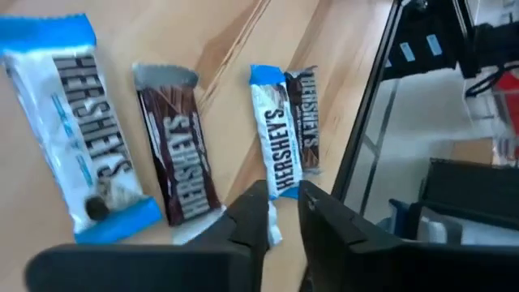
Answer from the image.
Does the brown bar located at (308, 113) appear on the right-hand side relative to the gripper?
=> Yes
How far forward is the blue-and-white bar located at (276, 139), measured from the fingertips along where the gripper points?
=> Around 2.8in
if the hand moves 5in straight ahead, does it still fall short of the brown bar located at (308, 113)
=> No
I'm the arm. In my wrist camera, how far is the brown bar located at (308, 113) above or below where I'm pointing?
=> 0.4in up
